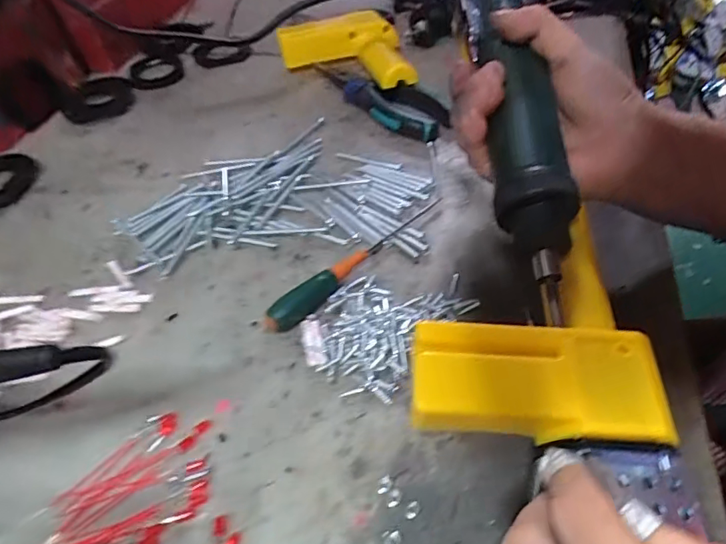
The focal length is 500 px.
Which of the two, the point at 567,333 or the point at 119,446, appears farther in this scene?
the point at 119,446

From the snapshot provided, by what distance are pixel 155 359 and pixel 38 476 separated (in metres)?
0.075

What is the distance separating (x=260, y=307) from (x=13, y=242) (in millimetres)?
191

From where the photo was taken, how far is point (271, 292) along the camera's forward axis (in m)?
0.320

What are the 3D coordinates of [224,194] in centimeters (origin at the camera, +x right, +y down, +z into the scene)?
(-9.9, -5.6, 36.6)

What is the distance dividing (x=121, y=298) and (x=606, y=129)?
306mm

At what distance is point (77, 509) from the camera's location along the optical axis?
0.243 m

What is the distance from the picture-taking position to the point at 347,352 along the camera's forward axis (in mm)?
276

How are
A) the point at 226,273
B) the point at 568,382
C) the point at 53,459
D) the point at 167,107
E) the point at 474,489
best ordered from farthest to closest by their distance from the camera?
1. the point at 167,107
2. the point at 226,273
3. the point at 53,459
4. the point at 474,489
5. the point at 568,382

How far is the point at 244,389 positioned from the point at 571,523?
18.1 centimetres

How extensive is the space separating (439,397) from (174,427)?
0.145 m

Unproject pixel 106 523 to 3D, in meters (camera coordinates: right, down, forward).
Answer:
(-0.117, 0.116, 0.237)

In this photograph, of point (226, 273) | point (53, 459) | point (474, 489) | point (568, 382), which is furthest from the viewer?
point (226, 273)

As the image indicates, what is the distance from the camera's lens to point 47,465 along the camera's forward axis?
259 millimetres

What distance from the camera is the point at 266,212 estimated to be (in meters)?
0.360

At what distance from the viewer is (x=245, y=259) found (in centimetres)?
33.8

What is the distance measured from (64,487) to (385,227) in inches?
8.99

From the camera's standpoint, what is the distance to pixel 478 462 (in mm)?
238

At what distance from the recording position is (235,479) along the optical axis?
0.804 ft

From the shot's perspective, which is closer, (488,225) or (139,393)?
(139,393)

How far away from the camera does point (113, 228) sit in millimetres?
357

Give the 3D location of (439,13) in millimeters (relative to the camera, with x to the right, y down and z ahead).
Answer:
(85, -287, 544)

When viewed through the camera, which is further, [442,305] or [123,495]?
[442,305]
